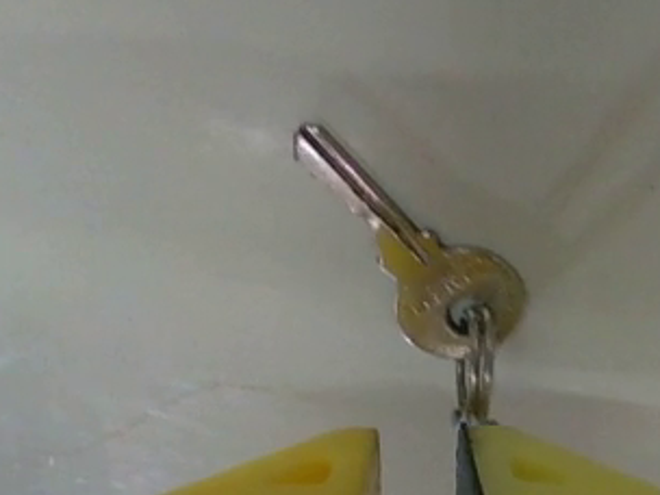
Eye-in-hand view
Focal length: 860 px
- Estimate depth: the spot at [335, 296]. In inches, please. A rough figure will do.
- 4 in.
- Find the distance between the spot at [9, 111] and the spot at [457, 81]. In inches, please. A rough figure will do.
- 2 in.
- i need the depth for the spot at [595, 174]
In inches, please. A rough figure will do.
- 3 in.
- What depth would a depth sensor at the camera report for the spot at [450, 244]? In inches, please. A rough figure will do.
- 4 in.
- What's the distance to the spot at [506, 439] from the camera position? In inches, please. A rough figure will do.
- 3 in.
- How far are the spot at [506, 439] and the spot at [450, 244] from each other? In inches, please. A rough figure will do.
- 1 in.
